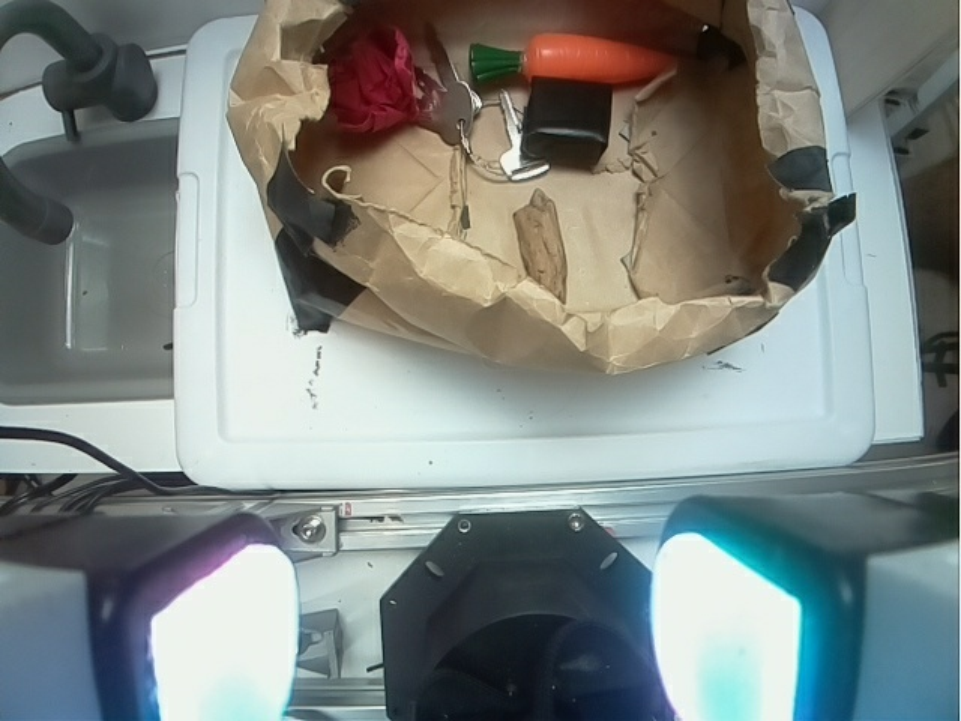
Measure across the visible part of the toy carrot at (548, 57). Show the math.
Physical size ≈ 12.3 cm
Opposite edges: (470, 57), (673, 59)
Apparent size = √((673 - 470)² + (59 - 57)²) = 203 px
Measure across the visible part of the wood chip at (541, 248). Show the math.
Physical size ≈ 2.5 cm
Opposite edges: (520, 253), (562, 244)
Apparent size = √((562 - 520)² + (253 - 244)²) = 43 px
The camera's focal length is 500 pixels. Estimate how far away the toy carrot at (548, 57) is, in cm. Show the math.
Distance from the camera = focal length × physical size / apparent size = 500 × 12.3 / 203 = 30.3 cm
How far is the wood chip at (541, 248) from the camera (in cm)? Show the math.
Distance from the camera = focal length × physical size / apparent size = 500 × 2.5 / 43 = 29.1 cm
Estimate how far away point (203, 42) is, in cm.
30.7
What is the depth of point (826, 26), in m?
0.28
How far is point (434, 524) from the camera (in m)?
0.28
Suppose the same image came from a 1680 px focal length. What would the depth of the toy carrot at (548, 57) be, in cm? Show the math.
Distance from the camera = focal length × physical size / apparent size = 1680 × 12.3 / 203 = 101.8 cm
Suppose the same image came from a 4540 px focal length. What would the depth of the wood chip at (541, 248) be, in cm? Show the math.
Distance from the camera = focal length × physical size / apparent size = 4540 × 2.5 / 43 = 264.0 cm
